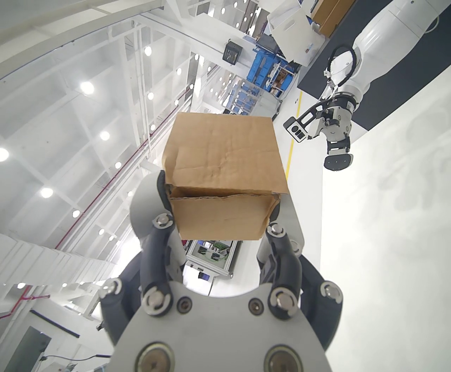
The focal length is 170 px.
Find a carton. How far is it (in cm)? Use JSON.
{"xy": [225, 159], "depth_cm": 10.8}
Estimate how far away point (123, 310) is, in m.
0.065
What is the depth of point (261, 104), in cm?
611.8
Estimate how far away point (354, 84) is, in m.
0.357
